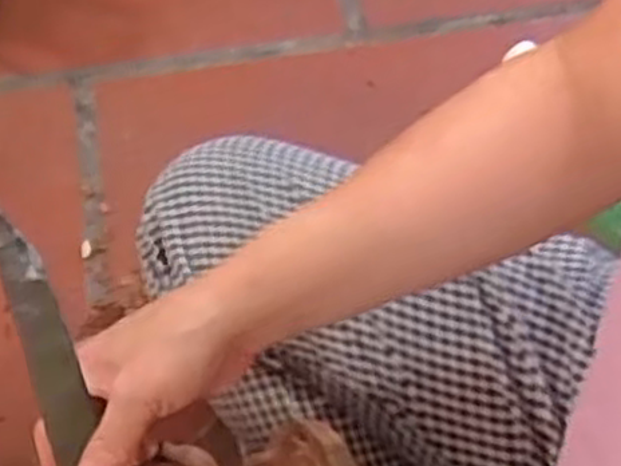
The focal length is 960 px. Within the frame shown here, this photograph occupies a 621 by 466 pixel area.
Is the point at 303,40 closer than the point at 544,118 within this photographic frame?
No

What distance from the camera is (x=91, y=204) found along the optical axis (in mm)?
793

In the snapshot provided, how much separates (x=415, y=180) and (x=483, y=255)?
2.06 inches

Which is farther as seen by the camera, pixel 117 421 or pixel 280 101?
pixel 280 101

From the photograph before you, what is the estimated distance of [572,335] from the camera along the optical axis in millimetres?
548

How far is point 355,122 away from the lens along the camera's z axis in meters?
0.87

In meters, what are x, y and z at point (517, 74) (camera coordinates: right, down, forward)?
(0.093, -0.072, 0.454)

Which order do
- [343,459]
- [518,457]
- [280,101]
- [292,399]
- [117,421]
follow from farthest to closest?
[280,101] > [292,399] > [518,457] > [343,459] > [117,421]

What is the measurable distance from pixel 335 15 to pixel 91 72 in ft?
0.78

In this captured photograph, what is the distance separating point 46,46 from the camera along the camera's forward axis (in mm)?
874

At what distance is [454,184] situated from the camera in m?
0.46

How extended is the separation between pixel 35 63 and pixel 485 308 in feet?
1.66

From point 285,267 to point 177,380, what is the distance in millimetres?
74

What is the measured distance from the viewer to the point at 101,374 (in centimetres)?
45.3

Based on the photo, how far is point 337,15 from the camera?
920 millimetres

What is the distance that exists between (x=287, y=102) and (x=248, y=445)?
1.173ft

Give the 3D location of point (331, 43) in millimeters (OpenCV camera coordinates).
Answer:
(18, -176, 902)

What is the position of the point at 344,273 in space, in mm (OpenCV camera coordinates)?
(16, 20, 465)

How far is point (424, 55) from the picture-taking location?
35.39 inches

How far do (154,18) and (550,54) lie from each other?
0.54 m

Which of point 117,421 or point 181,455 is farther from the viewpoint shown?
point 181,455

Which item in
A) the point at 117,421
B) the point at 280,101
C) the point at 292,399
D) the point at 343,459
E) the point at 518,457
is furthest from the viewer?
the point at 280,101

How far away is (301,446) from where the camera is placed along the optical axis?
51.7cm
